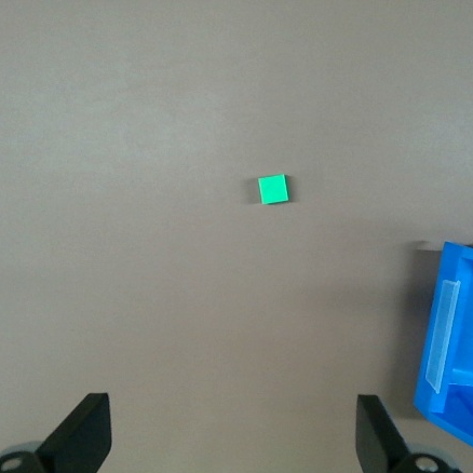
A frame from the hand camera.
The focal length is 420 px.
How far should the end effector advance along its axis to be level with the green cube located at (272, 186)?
Something like 0.396m.
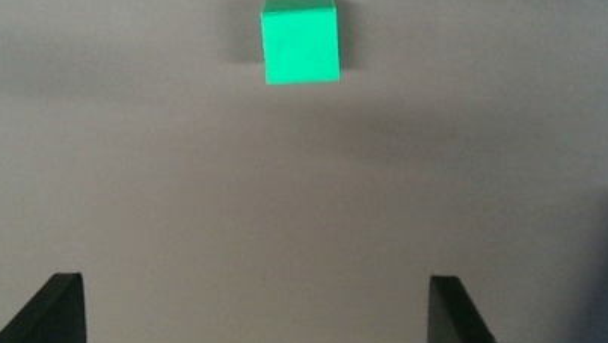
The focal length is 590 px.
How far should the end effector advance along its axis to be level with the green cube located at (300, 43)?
Something like 0.107m.
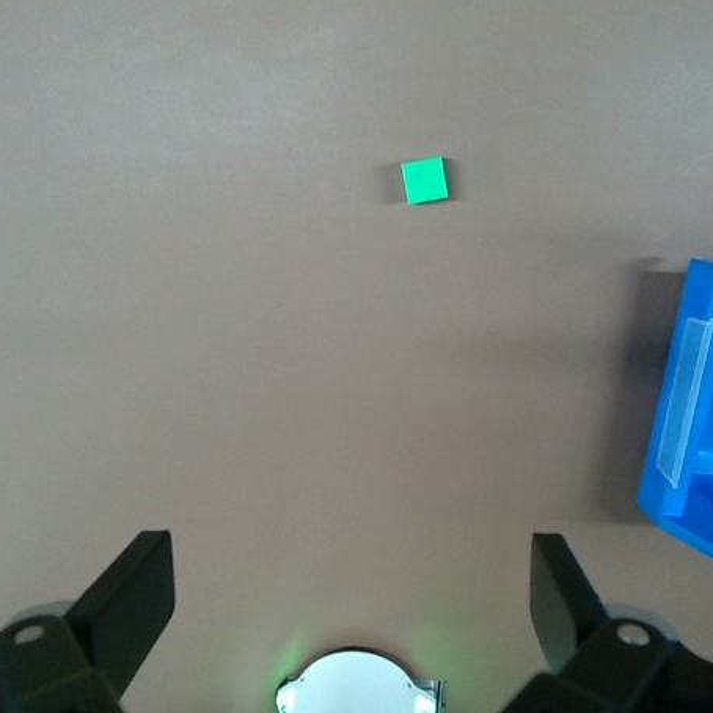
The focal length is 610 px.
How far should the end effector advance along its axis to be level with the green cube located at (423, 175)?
Something like 0.363m.
